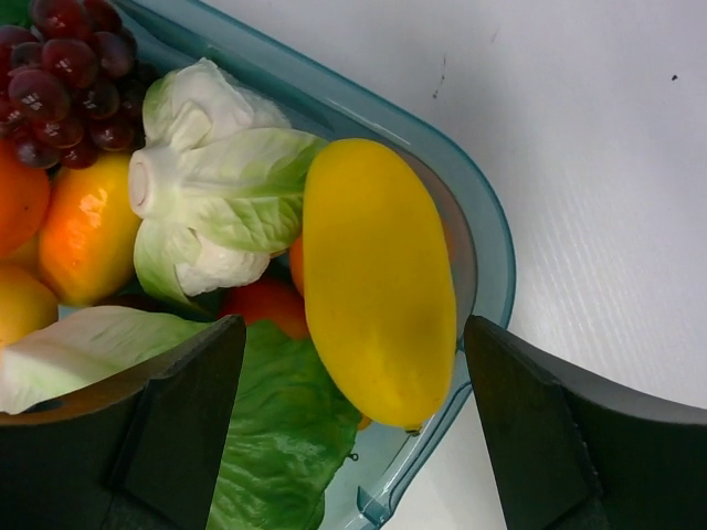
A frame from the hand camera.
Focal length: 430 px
If a robot that mixes up left and right were told to grab the one on the left in this view, which of the green lettuce leaf at (291,436) or the round orange toy fruit at (23,184) would it grab?
The green lettuce leaf
After the wrist spins the camera half a turn around its viewing axis, where would the green lettuce leaf at (291,436) be relative to the round orange toy fruit at (23,184): right or left?
Left
